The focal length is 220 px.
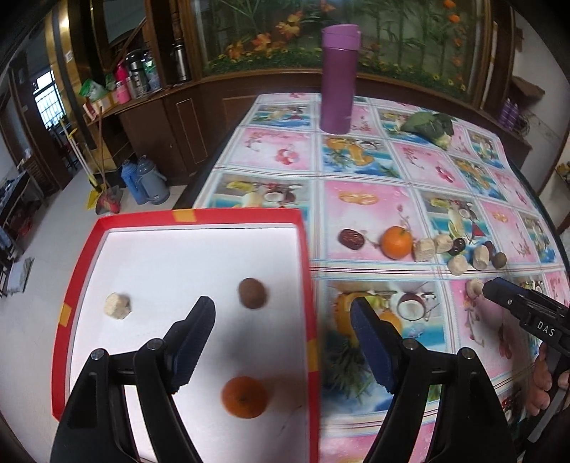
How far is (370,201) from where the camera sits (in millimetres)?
270

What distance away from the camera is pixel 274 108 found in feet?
1.511

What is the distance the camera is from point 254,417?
4.51 inches

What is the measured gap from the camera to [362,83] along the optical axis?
0.936m

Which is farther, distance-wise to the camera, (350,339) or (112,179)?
(112,179)

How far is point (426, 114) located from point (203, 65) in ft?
4.195

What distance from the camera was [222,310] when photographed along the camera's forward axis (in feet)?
0.596

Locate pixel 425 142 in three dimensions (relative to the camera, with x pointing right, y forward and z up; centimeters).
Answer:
(32.1, 38.2, 22.2)

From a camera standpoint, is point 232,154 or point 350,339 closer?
point 350,339

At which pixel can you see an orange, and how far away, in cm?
[244, 396], 11.6 cm

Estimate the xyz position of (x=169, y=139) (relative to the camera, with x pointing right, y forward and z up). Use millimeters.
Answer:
(-745, 1190, 669)

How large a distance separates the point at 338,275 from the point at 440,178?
0.916 feet

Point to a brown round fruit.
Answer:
[252, 292]

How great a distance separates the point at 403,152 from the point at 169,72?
57.83 inches

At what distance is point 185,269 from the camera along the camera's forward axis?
20.5 cm

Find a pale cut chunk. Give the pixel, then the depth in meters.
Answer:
(118, 306), 0.158 meters

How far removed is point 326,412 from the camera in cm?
13.5

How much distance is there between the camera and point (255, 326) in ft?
0.574

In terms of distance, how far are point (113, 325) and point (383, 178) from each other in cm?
39.3
